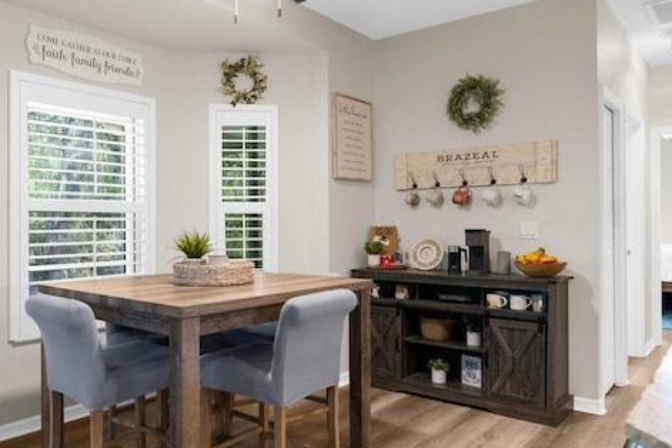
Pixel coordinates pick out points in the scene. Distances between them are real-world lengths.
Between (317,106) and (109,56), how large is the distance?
4.98ft

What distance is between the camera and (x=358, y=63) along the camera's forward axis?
446 cm

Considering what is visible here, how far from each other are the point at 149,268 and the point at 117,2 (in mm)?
1740

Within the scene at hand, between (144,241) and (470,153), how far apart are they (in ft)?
8.03

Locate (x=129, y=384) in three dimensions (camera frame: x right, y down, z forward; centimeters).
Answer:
(-87, 67, 225)

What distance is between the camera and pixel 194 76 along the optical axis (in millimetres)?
3968

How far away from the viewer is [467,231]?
12.9 feet

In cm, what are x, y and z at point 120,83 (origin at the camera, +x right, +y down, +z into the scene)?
(-145, -94, 358)

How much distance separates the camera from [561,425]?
11.2 ft

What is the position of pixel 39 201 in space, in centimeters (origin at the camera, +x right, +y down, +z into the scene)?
(-177, -13, 316)

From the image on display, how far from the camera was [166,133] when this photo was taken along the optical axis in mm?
3870

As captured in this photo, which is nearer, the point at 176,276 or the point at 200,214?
the point at 176,276

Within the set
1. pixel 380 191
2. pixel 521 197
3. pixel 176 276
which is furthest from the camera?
pixel 380 191

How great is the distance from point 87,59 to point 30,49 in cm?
36

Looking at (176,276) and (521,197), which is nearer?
(176,276)

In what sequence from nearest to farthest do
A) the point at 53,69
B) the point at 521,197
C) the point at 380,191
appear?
the point at 53,69
the point at 521,197
the point at 380,191

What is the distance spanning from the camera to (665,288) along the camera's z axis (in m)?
7.46

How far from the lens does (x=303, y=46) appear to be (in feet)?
13.1

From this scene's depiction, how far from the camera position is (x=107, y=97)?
3491mm

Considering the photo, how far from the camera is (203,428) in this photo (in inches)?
102

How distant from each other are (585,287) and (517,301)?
0.48 metres

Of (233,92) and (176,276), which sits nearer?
(176,276)

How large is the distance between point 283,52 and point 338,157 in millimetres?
904
